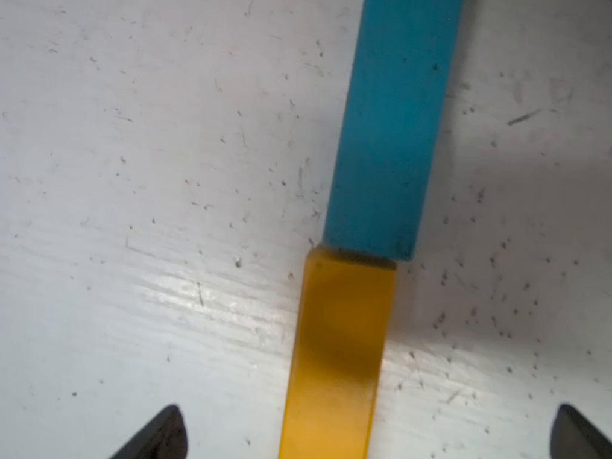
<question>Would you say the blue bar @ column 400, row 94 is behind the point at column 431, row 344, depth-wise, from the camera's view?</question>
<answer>no</answer>
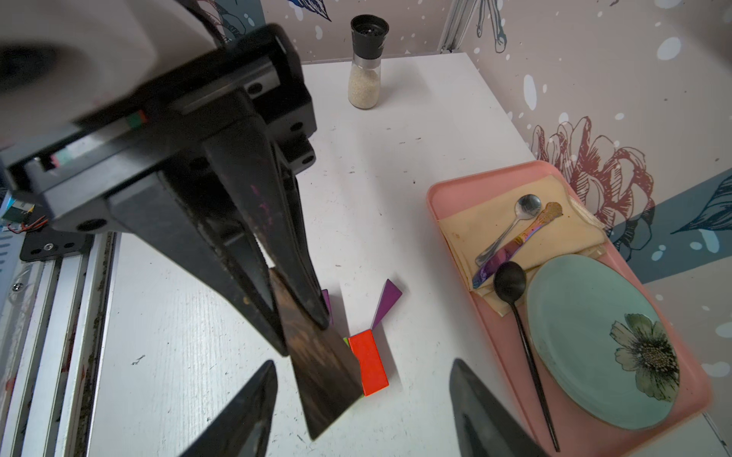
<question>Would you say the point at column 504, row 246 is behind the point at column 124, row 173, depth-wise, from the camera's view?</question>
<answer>yes</answer>
